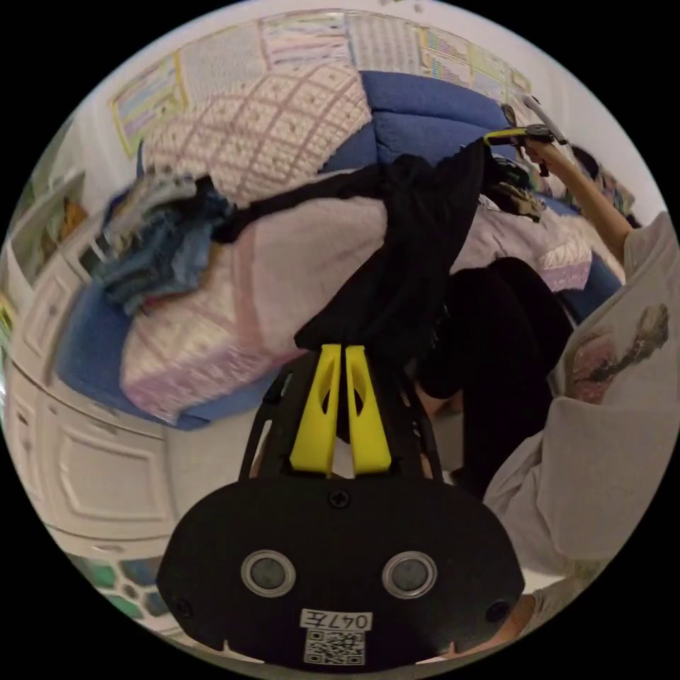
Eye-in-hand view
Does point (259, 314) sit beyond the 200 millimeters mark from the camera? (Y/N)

Y

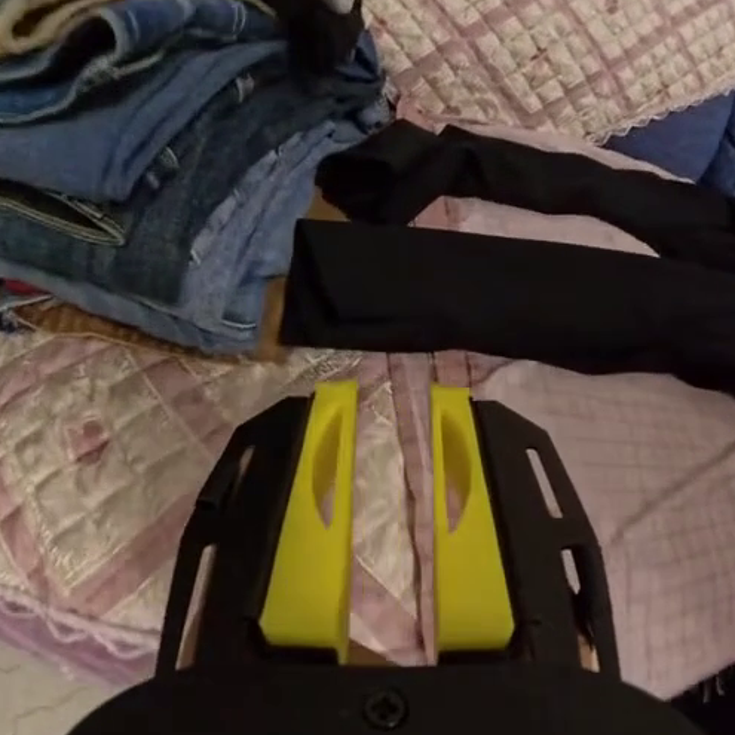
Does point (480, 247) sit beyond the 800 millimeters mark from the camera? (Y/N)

N

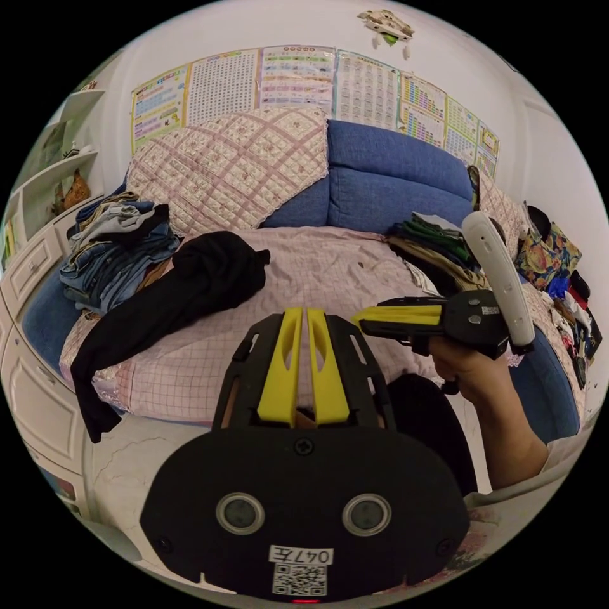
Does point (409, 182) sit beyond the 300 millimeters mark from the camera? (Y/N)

Y

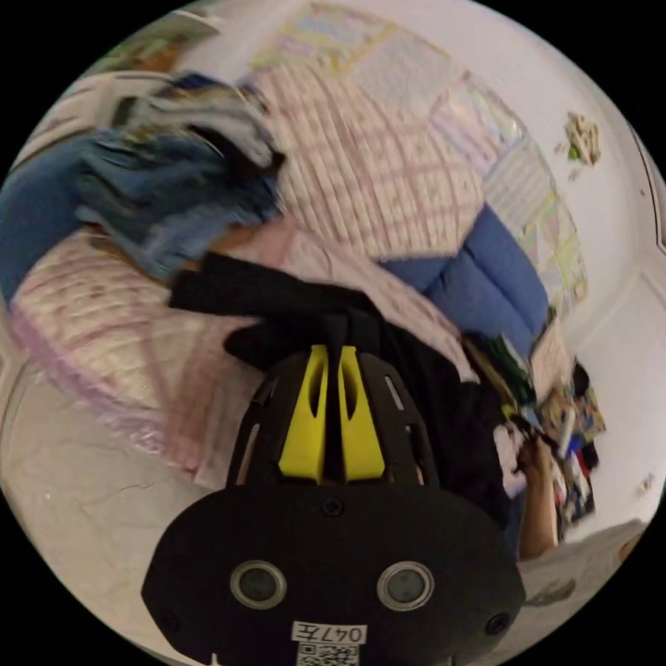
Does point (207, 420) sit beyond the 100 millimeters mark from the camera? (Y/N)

Y

